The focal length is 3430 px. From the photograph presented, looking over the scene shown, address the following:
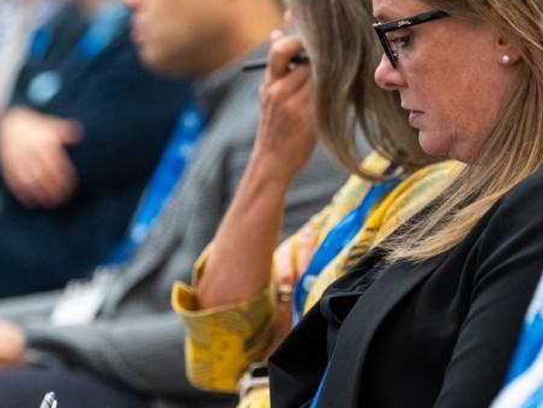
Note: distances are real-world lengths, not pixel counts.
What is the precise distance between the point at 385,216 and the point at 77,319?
6.82 ft

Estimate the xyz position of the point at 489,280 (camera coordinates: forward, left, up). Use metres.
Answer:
(3.19, -0.20, -0.07)

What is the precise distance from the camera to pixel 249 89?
585cm

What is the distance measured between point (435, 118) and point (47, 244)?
4.49 meters

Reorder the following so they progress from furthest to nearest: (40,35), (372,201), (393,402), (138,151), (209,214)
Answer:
(40,35) → (138,151) → (209,214) → (372,201) → (393,402)

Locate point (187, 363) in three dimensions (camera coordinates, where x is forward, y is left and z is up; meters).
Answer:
(5.00, 0.12, -0.23)

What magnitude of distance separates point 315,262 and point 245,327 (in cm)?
41

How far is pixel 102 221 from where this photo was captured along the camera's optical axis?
26.5 feet

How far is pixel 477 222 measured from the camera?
11.2 feet

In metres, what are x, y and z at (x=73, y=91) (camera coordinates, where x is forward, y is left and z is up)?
(8.47, 0.49, 0.28)

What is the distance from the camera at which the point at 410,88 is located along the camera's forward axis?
3.75 m

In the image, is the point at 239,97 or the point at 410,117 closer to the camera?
the point at 410,117

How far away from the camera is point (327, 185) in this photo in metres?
5.29

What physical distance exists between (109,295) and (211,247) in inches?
43.5

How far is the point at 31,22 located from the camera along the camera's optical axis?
36.5 feet

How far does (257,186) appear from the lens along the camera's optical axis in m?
4.88

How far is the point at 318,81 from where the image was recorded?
4.46 m

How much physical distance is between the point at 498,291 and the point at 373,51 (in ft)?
4.19

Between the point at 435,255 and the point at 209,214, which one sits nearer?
the point at 435,255

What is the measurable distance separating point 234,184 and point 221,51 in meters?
0.97

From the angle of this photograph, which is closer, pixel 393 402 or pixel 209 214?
pixel 393 402

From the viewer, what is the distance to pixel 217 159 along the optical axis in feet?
18.4

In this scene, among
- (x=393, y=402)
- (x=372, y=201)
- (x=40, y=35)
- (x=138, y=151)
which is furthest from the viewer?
(x=40, y=35)
